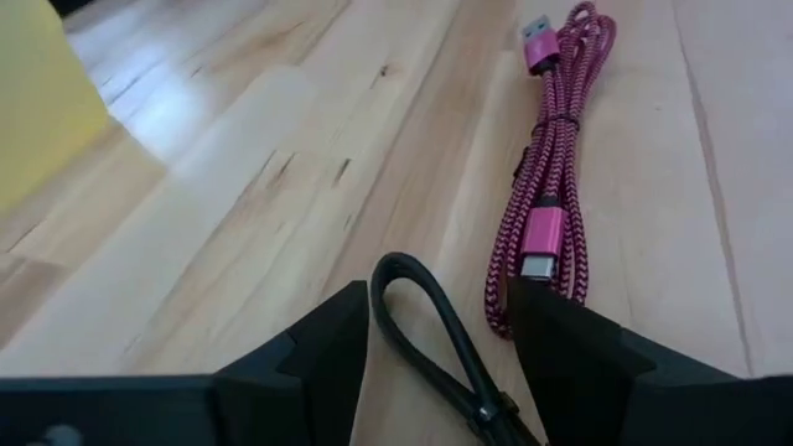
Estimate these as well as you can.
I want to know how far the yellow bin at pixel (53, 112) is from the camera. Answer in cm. around 18.9 centimetres
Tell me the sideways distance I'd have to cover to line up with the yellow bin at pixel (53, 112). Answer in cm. left 17.5 centimetres
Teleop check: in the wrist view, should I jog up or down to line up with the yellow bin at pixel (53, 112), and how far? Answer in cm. up 4.2 centimetres
